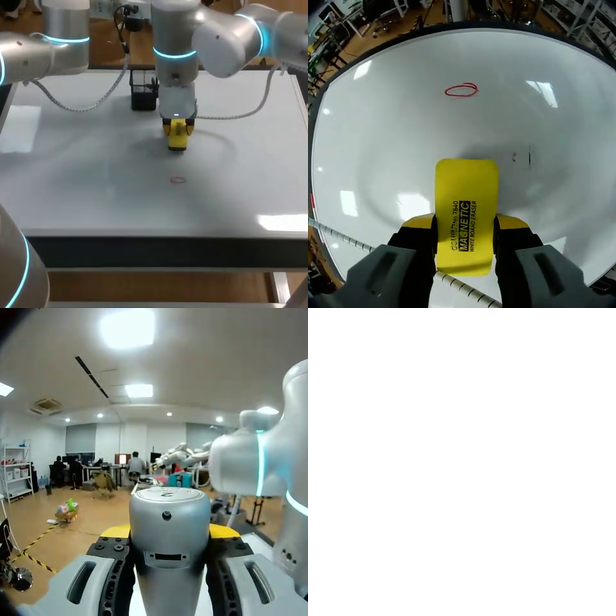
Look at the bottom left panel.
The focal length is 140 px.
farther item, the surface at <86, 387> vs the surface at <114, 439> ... surface at <114, 439>
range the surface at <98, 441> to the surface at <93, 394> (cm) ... 223
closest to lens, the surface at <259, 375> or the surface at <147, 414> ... surface at <259, 375>
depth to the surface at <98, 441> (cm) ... 478
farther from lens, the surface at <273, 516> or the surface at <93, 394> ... surface at <93, 394>
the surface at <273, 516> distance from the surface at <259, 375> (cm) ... 272
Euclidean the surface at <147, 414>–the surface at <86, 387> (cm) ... 235
